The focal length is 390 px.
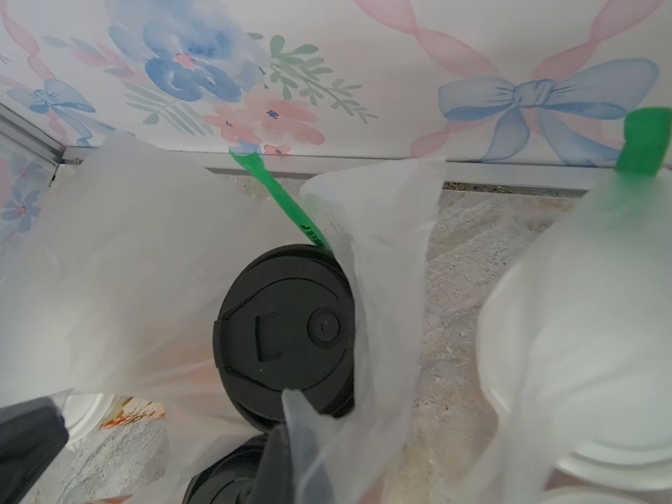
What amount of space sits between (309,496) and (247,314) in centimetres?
12.4

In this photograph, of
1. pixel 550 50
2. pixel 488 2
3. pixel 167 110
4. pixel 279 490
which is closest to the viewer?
pixel 279 490

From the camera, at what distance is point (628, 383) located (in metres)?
0.157

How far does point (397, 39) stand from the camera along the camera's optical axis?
29.2cm

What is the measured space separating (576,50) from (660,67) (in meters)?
0.054

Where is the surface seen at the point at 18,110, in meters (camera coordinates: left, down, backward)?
(0.466, -0.193, -0.521)

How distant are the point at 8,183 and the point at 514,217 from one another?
28.06 inches

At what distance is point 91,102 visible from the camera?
0.456m

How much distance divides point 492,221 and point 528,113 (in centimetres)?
9.1

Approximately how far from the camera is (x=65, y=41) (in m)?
0.360

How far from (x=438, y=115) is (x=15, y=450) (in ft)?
1.171

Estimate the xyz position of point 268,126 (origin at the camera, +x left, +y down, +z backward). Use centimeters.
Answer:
(7.7, -13.2, -42.8)

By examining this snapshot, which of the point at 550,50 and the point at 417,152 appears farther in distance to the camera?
the point at 417,152

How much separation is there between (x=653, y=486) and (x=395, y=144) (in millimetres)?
321

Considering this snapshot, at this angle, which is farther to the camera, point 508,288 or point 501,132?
point 501,132

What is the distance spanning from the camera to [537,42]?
0.898 feet

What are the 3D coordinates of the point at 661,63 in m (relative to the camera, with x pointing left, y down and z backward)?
(-0.213, -0.117, -0.272)

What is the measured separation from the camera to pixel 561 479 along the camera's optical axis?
16.6 centimetres

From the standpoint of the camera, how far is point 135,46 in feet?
1.143

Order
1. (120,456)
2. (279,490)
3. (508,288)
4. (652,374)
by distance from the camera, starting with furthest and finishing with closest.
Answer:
1. (120,456)
2. (508,288)
3. (652,374)
4. (279,490)

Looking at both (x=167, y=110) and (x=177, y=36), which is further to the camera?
(x=167, y=110)

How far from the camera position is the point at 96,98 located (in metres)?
0.446

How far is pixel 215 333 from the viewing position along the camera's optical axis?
0.189m
